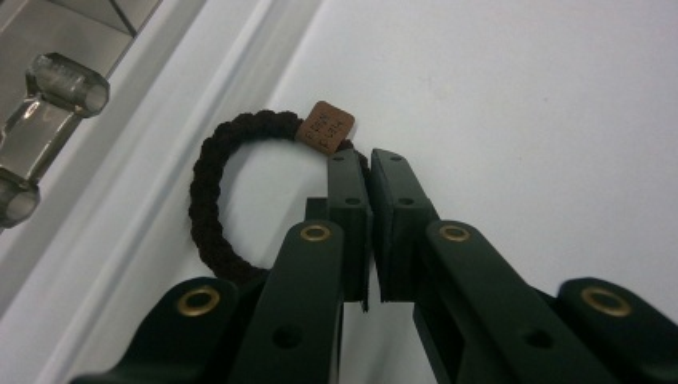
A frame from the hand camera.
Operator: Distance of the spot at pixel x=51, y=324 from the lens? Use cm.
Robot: 9.6
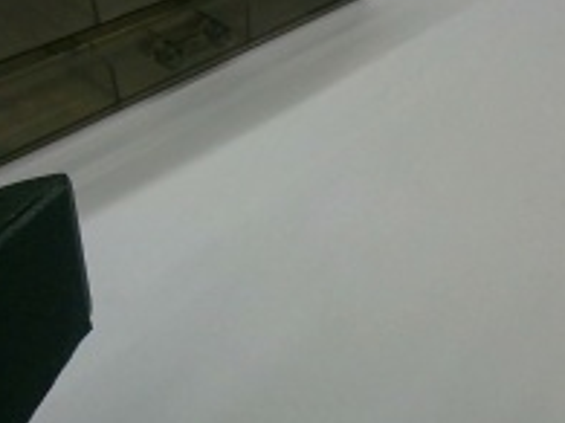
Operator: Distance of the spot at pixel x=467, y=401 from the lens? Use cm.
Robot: 16.6
